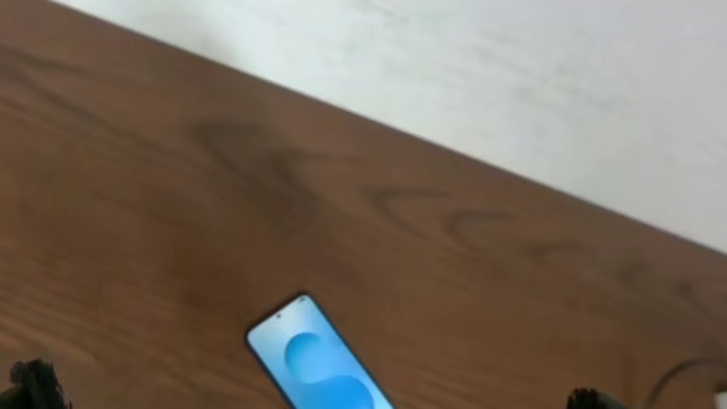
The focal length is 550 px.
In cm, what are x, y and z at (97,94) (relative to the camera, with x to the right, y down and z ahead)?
(-26.5, -11.0, 53.0)

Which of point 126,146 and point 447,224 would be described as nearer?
point 126,146

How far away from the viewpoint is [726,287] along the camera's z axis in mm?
774

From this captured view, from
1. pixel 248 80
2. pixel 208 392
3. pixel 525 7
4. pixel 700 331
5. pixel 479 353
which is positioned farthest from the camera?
pixel 700 331

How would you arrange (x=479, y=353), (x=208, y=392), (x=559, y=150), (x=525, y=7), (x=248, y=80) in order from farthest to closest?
(x=559, y=150)
(x=248, y=80)
(x=479, y=353)
(x=525, y=7)
(x=208, y=392)

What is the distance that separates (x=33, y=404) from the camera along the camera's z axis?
0.087 meters

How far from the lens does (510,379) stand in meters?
0.564

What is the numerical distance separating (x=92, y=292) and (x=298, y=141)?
10.44 inches

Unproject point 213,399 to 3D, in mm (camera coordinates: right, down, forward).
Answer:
(-124, 161, 439)

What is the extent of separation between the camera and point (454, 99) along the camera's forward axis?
61.3cm

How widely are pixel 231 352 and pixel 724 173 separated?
58.5 centimetres

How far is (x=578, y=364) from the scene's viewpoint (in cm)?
60.9

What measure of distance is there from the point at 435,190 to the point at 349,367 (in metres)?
0.243

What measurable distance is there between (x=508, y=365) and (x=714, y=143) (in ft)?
1.080

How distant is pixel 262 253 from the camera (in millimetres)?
520

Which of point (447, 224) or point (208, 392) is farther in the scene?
point (447, 224)

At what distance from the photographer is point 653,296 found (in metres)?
0.707

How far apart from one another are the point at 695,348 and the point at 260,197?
1.816 ft

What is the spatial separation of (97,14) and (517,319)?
21.88 inches

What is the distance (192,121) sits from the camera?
0.560m

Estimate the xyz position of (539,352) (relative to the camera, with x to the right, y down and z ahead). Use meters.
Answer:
(0.184, 0.157, 0.596)

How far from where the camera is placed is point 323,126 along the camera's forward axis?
627mm

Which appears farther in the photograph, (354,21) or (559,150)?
(559,150)
